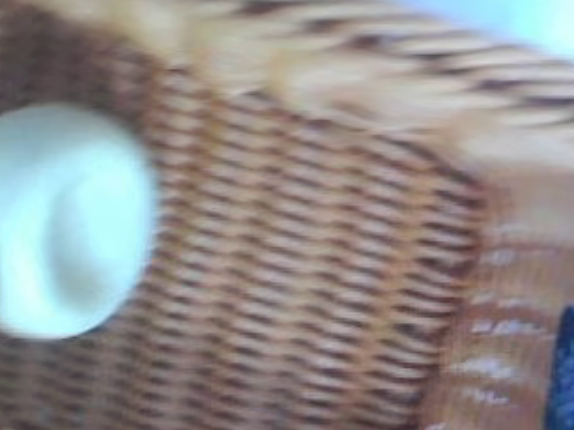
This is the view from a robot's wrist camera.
The range from the camera to the point at (335, 393) is 11.5 inches.
In the real scene, the point at (335, 393) and the point at (105, 197) are separated by 3.5 inches, point to point.
Of the point at (412, 107) and the point at (290, 212), the lower depth value goes to the point at (412, 107).
The camera is separated from the point at (105, 197) by 10.4 inches.
Judging by eye, the point at (58, 200) is 9.9 inches from the camera.
The point at (436, 191) sits 10.9 inches from the camera.
In camera coordinates, the point at (283, 98) has a depth of 10.6 inches.
The distance separating the point at (290, 212) and the point at (283, 98) is roughly 1.3 inches.
